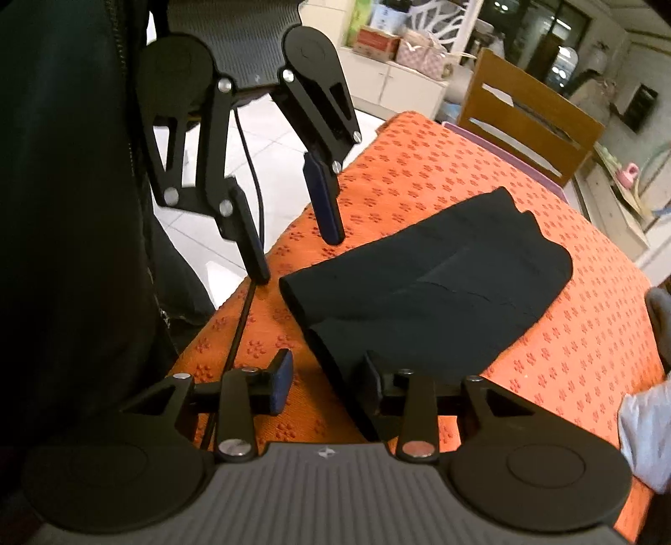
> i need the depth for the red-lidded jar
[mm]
The camera can't see the red-lidded jar from here.
> Tell me whether the wooden chair is closer to the camera than pixel (373, 241). (yes/no)
No.
